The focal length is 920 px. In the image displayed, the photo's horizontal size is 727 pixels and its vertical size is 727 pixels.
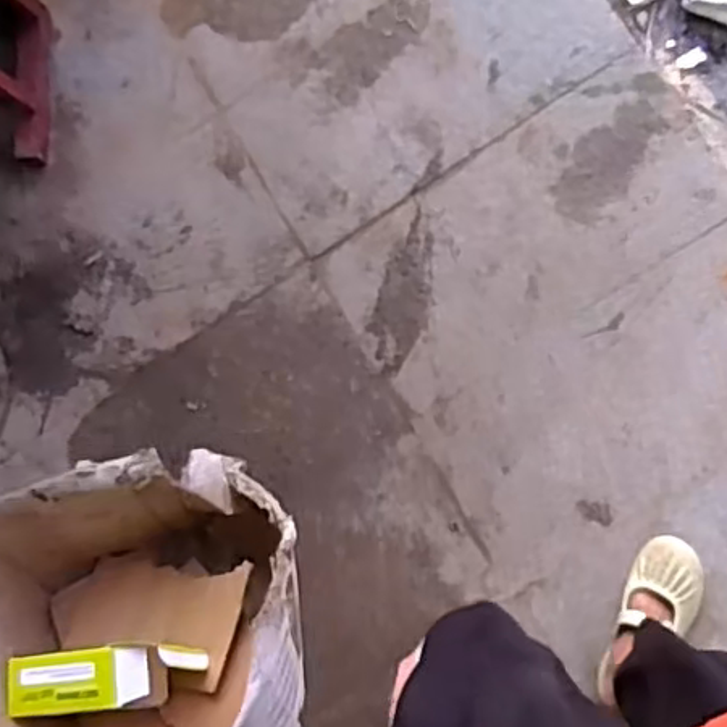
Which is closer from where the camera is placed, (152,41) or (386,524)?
(386,524)

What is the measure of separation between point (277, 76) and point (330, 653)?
880 mm

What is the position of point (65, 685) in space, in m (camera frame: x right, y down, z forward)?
(-0.266, 0.292, 0.843)

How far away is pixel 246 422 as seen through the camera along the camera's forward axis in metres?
1.401

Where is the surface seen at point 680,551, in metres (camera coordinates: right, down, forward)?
(0.423, 0.251, 1.170)

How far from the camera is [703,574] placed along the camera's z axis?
3.902 feet

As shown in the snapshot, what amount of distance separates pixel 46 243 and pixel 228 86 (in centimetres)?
38.0

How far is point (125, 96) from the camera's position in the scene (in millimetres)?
1538

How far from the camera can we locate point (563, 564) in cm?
126.0

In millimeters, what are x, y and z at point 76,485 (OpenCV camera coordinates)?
(-257, 113, 860)

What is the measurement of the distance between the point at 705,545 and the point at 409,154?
2.356 feet

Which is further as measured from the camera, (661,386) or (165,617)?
(661,386)

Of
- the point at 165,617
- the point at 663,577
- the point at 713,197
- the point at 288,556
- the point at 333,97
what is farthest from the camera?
the point at 333,97

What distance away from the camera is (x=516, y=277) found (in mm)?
1337

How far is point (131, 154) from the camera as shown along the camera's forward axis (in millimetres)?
1521

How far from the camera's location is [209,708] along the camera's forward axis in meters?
0.830

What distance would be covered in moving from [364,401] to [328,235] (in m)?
0.263

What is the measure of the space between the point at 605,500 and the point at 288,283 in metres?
0.577

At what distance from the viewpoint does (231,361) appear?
1423 millimetres

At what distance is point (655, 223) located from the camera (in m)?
1.304

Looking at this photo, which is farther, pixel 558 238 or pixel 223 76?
pixel 223 76

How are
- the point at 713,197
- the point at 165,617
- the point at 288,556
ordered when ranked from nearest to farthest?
1. the point at 288,556
2. the point at 165,617
3. the point at 713,197

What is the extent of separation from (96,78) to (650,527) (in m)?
1.115
